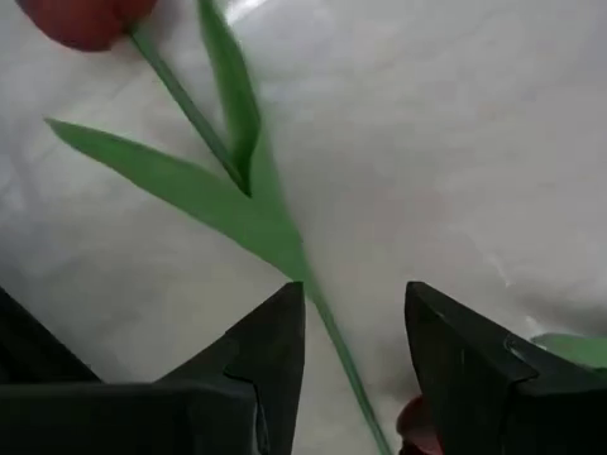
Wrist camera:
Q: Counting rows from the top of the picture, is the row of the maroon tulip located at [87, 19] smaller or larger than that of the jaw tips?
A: smaller
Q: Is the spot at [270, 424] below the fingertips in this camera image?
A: yes
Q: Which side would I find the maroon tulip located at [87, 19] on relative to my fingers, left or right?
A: left
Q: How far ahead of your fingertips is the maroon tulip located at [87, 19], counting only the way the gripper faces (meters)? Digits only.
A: 0.034
